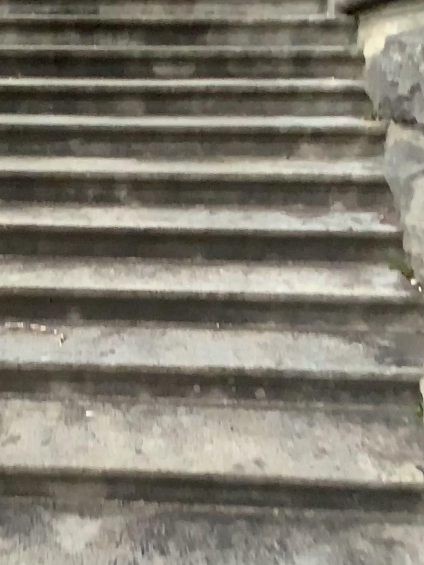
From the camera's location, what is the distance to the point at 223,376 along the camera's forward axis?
254cm

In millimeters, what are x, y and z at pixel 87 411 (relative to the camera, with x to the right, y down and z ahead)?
(-368, 382, 2398)

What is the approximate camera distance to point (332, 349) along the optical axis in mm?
2611

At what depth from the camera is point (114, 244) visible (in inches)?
121

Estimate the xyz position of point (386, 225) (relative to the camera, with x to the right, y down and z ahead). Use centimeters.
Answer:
(63, -21, 306)

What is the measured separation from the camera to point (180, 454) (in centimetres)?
224

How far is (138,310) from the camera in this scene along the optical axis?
9.16 ft

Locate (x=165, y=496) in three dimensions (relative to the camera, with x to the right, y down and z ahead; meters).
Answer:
(-0.13, 0.59, 2.22)

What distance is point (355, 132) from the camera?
370 cm

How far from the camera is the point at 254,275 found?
2.92 metres

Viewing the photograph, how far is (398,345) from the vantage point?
2657 mm

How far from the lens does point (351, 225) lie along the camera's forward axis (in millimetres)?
3070
